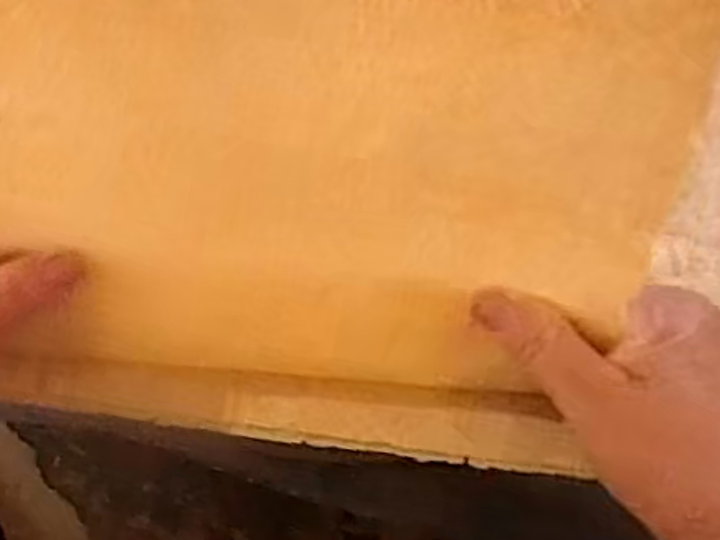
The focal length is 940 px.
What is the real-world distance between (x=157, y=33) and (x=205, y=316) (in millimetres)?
123

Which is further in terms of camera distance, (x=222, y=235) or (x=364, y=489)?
(x=364, y=489)

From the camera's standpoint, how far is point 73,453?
2.828ft

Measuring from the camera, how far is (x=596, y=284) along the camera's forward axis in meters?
0.363

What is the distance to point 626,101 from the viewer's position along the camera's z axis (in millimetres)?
323

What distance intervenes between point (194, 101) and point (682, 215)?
246mm

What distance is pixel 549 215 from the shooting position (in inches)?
13.83

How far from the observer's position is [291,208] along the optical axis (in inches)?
14.44

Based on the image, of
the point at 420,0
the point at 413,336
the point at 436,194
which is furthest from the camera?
the point at 413,336

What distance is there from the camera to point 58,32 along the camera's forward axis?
1.011 feet

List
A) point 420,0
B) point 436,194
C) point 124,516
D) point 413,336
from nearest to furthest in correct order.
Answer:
point 420,0 < point 436,194 < point 413,336 < point 124,516

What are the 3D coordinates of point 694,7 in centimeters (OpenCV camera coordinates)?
(9.7, -7.8, 31.3)

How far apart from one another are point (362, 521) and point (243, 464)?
0.122 m

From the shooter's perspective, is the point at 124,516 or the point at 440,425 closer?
the point at 440,425

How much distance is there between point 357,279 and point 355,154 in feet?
0.183

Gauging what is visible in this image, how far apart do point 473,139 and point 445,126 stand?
0.035ft

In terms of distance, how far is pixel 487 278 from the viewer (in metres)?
0.372

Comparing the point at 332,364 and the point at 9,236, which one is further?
the point at 332,364

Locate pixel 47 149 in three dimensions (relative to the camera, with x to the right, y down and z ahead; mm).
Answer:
(-115, -45, 333)

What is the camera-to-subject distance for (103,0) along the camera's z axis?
308mm

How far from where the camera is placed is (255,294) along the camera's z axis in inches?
15.23

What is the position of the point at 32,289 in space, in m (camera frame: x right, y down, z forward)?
(-0.128, 0.007, 0.350)

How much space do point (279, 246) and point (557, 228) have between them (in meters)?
0.103
